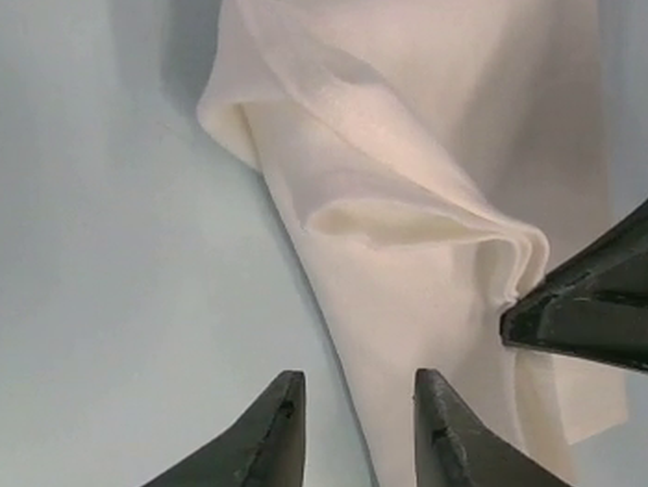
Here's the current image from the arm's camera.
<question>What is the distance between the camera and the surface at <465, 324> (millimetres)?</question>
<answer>269</answer>
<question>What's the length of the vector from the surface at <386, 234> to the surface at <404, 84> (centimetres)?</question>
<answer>6.1</answer>
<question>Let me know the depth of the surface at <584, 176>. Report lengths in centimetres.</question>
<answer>34.2</answer>
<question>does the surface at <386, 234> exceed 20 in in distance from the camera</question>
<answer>no</answer>
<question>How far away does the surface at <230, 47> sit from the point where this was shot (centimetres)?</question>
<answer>21.5</answer>
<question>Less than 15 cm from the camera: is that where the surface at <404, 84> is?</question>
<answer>no</answer>
